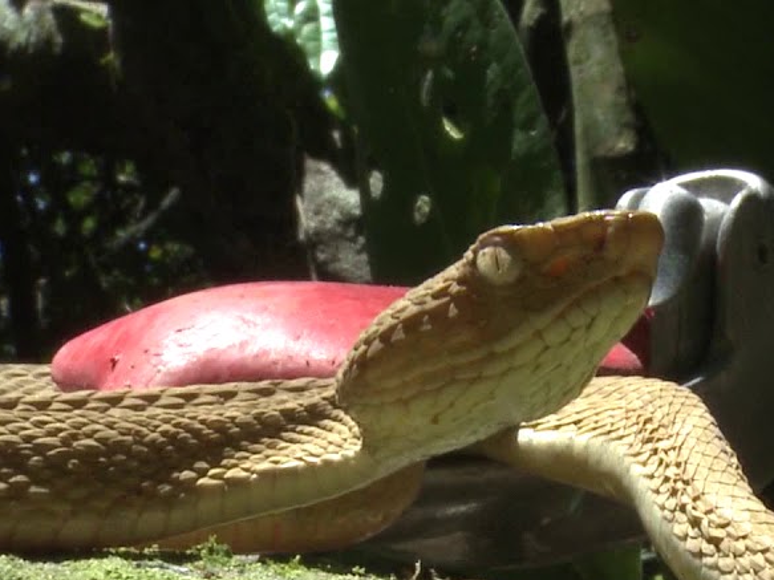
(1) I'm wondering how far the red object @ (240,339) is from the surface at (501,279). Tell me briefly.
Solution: ~0.053 m
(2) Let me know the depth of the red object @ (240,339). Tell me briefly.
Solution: It's roughly 0.330 m from the lens.
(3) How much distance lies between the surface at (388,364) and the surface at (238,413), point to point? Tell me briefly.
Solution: Just about 0.025 m.
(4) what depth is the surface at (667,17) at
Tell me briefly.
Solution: It's about 0.467 m away.
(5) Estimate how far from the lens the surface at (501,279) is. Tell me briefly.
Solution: Maybe 0.287 m.
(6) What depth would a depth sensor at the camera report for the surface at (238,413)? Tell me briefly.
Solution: 0.313 m from the camera.
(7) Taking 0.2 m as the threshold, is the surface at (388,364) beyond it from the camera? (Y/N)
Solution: Y
